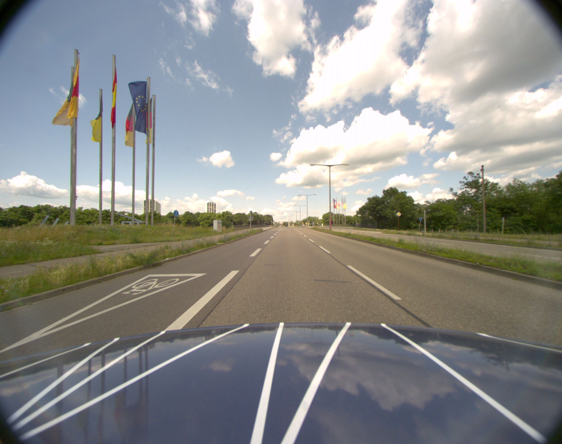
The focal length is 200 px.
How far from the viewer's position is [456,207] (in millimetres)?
37399

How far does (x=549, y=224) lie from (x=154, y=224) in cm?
5730

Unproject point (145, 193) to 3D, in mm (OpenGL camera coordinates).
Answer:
(-16970, 3777, -24453)

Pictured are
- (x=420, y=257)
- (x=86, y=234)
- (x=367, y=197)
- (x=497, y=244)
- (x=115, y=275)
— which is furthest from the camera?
(x=367, y=197)

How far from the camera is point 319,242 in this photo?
15.6 meters

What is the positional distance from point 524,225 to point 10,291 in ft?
160

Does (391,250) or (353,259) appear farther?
(391,250)

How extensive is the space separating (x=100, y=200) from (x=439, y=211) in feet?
176

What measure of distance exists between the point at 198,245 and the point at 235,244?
14.7 ft

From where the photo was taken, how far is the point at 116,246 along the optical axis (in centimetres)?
1474

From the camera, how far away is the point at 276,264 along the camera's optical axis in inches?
320

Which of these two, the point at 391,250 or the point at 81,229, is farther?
the point at 81,229

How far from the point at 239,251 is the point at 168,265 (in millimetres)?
4356

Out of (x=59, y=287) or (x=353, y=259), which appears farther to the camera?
(x=353, y=259)

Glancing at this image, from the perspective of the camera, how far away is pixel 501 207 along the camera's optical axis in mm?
30942

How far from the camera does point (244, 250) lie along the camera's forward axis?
12785 millimetres

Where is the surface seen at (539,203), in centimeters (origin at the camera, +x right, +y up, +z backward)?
(3697, 302, -2832)

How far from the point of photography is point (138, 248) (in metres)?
13.4

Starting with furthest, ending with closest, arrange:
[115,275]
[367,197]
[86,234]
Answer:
[367,197], [86,234], [115,275]

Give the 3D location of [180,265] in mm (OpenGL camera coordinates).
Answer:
(-4457, -1789, -8653)

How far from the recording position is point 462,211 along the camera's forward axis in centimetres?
3666

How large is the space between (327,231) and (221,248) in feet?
58.1

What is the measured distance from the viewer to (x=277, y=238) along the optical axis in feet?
71.5
